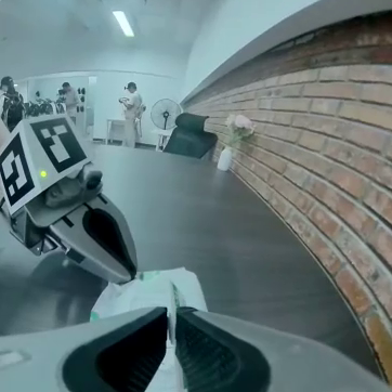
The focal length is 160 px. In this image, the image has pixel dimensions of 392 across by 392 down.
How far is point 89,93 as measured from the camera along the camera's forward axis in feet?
12.205

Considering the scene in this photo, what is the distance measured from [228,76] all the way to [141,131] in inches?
136.99

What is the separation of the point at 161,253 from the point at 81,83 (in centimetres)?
554.6

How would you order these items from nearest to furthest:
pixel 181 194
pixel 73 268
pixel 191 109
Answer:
pixel 73 268
pixel 181 194
pixel 191 109

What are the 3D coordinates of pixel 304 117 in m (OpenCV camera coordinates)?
(0.381, -0.282, 0.516)

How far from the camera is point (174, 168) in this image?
0.759 m

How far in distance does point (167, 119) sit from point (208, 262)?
179.61 inches

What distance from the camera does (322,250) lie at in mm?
373

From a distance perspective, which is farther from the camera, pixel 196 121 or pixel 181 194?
pixel 196 121

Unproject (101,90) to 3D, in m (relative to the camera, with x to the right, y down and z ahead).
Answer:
(-2.483, -3.040, 3.777)

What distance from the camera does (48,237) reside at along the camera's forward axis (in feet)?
0.458

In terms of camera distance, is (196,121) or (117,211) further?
(196,121)

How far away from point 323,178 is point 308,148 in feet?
0.397

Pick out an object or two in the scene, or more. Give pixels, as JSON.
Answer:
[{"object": "pack", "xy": [172, 320]}]

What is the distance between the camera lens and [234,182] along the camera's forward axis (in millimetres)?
789

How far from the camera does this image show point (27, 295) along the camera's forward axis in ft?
0.387

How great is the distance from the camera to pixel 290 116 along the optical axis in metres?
0.587

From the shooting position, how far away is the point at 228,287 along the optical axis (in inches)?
9.32
